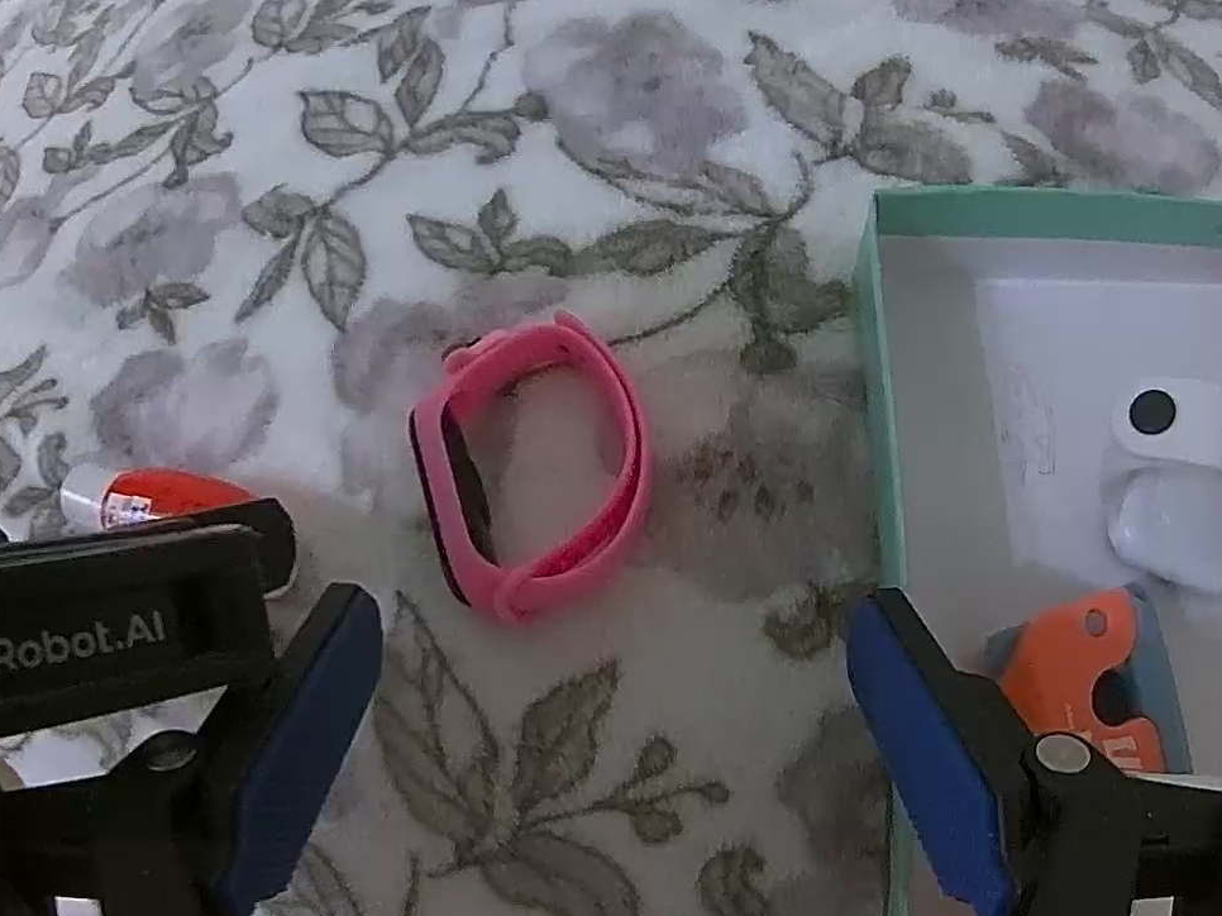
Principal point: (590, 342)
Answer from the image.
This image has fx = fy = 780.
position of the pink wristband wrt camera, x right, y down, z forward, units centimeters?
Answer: (-2.4, -0.6, 17.1)
